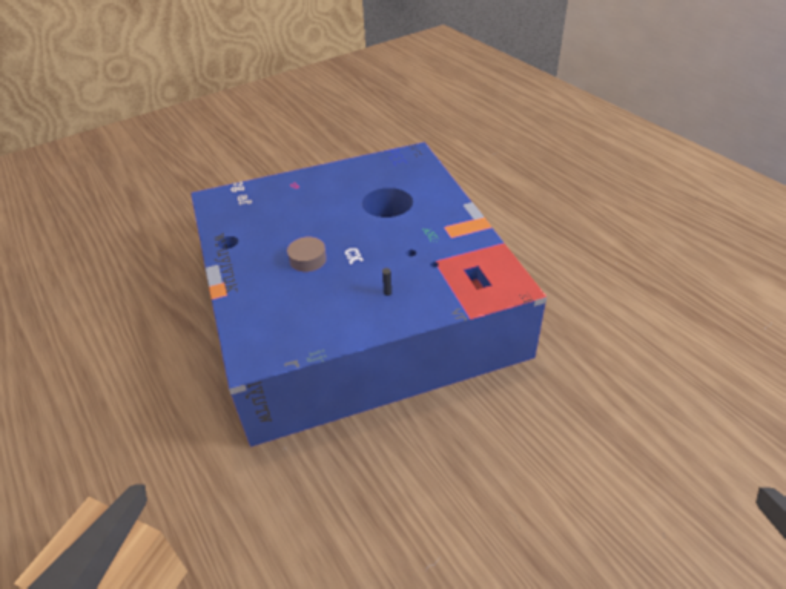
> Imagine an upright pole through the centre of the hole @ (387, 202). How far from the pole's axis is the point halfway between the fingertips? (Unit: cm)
23.8
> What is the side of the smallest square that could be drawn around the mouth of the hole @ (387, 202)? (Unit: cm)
3.0
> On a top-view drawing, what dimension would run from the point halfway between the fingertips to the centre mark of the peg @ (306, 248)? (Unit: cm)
19.7
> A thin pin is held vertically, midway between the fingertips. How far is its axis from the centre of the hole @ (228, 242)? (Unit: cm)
23.0
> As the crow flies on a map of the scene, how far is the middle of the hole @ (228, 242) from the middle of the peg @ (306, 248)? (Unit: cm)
4.8
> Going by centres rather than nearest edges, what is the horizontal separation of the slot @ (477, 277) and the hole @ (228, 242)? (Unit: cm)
13.6
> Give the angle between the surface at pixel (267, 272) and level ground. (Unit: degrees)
0
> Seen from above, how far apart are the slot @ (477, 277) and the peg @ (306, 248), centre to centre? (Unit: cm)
8.8
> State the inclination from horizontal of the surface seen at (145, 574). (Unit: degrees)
90
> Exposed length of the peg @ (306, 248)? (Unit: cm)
0.7
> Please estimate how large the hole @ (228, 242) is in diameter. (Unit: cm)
1.1
